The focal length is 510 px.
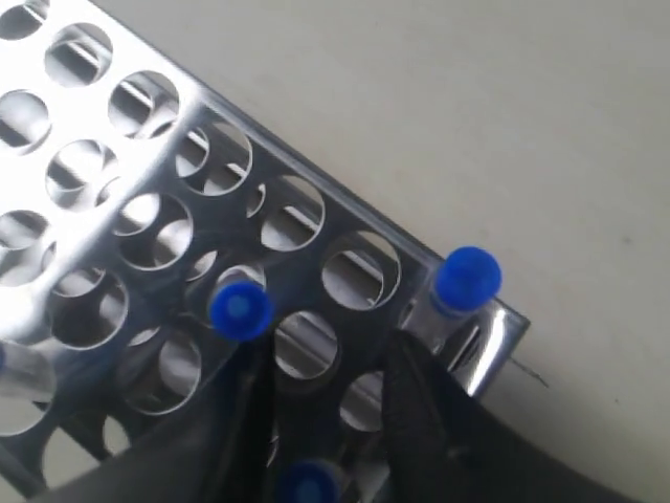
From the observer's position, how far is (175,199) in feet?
0.47

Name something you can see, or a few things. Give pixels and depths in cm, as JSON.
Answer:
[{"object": "top plate", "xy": [263, 147], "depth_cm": 14.5}]

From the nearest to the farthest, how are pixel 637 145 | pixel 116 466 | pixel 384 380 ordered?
pixel 116 466, pixel 384 380, pixel 637 145

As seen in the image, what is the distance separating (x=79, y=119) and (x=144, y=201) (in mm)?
31

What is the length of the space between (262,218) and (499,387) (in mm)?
134

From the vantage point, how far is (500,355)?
0.13 meters

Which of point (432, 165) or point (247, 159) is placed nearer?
point (247, 159)

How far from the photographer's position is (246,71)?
0.25 m

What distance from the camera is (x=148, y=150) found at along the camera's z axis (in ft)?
0.48

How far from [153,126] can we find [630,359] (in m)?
0.21

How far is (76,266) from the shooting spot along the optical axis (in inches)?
5.53

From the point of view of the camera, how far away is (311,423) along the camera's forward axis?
0.13 m

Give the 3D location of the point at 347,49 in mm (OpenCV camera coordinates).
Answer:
(6, -88, 252)

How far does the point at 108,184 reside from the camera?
147mm

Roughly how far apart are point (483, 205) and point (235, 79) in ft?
0.43

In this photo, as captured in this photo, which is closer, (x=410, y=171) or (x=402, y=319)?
(x=402, y=319)

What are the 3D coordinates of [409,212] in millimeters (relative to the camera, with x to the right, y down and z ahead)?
(34, -8, 233)

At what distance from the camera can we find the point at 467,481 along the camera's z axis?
0.06 metres
